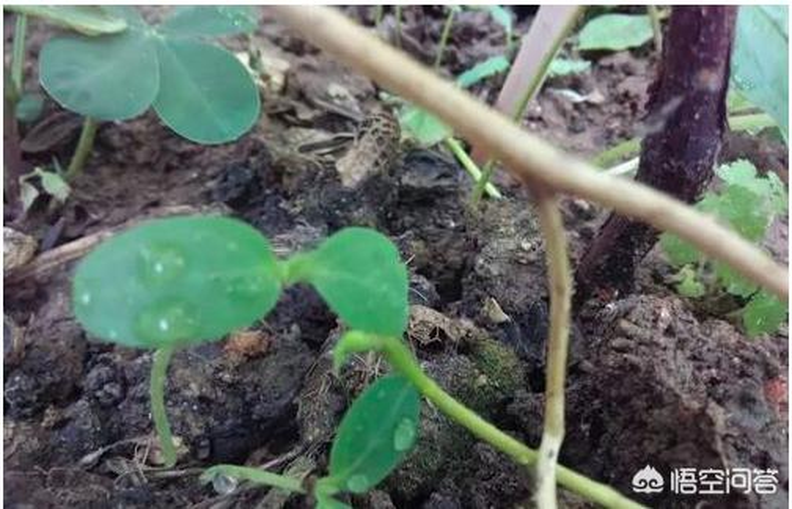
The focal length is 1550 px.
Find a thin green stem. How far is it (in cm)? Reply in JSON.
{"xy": [161, 404], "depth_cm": 30.3}
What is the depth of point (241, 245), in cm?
26.1
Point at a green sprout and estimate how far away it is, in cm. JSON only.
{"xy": [750, 223], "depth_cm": 33.4}
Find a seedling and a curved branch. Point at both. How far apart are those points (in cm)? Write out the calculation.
Seedling: at (153, 73), depth: about 33.7 cm
Curved branch: at (527, 146), depth: about 25.0 cm
Difference across the image: about 7.7 cm
Depth difference = 33.7 - 25.0 = 8.7 cm
Straight-line distance = sqrt(difference across the image^2 + depth difference^2) = sqrt(7.7^2 + 8.7^2) = 11.6 cm
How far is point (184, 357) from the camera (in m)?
0.347
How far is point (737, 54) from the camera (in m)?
0.317
